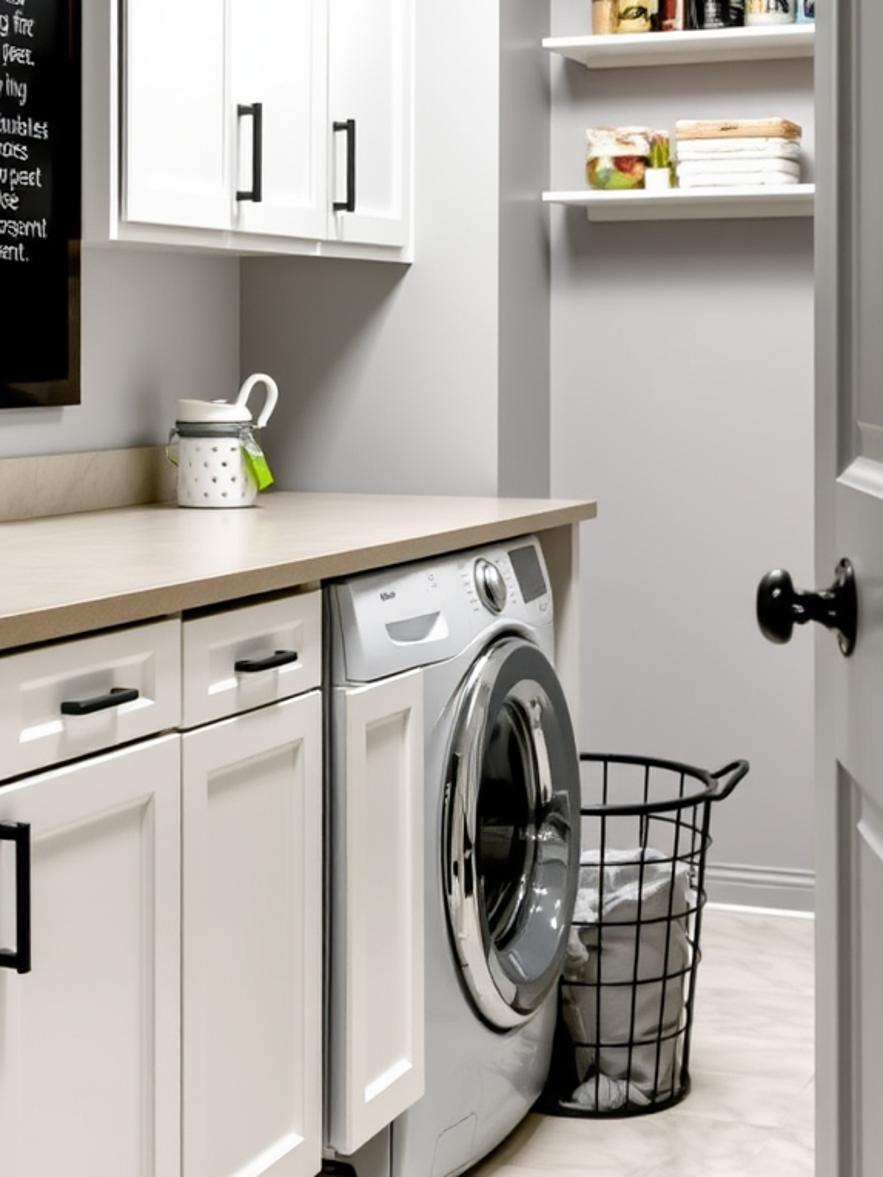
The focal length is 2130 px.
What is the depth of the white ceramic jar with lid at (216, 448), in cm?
355.5
